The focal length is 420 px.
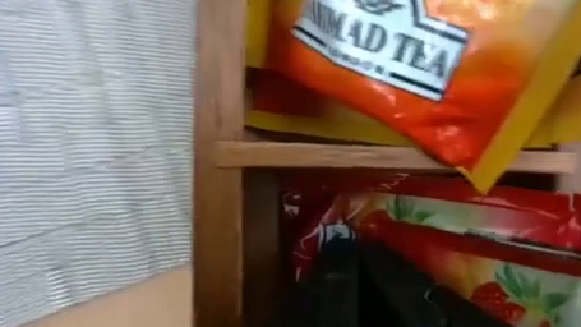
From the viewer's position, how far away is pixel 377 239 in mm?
94

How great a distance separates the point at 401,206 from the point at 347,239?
0.58 inches

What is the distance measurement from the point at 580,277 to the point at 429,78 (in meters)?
0.049

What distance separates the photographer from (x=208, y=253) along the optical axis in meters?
0.076

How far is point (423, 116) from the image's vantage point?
0.245 feet

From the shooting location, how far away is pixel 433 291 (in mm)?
69

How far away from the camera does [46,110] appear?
93 mm

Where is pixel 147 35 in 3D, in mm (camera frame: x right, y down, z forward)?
(-33, -30, 98)

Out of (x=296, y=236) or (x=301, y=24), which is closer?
(x=301, y=24)

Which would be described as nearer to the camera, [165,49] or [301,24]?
[301,24]

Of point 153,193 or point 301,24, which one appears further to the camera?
point 153,193

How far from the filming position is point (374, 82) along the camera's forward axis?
75 mm

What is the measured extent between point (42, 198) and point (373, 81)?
7.6 centimetres

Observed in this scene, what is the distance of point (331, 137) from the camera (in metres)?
0.085

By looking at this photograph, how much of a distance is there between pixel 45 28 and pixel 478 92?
91 mm

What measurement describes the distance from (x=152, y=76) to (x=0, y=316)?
62mm

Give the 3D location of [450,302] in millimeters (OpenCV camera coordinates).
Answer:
(26, 23, 66)

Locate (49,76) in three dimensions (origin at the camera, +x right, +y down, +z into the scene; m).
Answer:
(-0.053, -0.019, 0.094)

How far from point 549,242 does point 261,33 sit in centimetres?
7.2

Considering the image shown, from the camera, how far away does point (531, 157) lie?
0.077 meters

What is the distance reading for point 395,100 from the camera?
75mm
